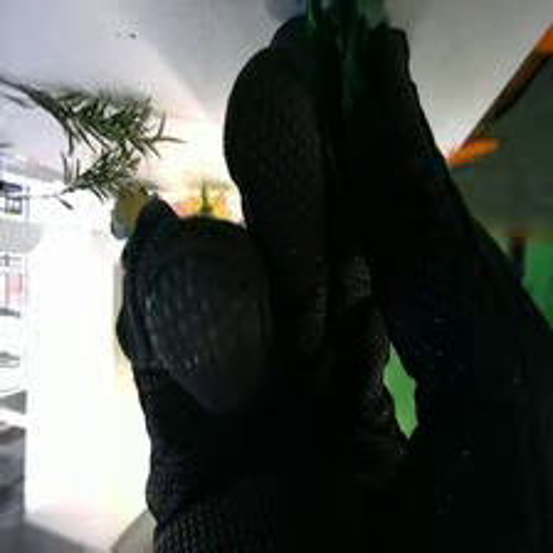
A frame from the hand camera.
> How far does the spot at pixel (48,240) sit from the spot at pixel (112,255) (feet)? Leave out the unit.
2.3
> Where along the depth axis is the spot at pixel (72,332), counting from the camera (feet)? Leave out the unit.
8.9
> how far away is the spot at pixel (132,485) from the camera in this shot
Answer in feet. Leave out the unit.
9.5
